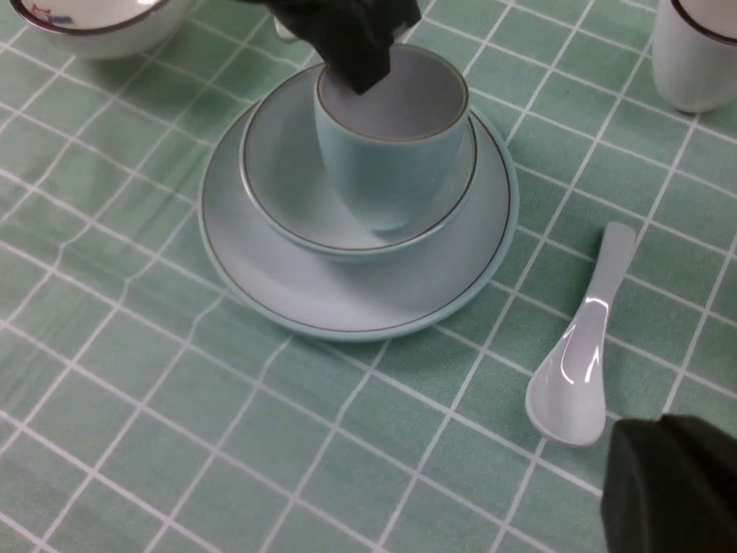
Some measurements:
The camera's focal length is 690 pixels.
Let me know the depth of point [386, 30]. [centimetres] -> 29.0
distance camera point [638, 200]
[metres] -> 0.409
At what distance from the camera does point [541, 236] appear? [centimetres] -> 40.3
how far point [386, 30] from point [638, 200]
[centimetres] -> 20.1
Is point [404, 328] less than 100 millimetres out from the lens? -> No
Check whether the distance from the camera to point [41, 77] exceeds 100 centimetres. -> No
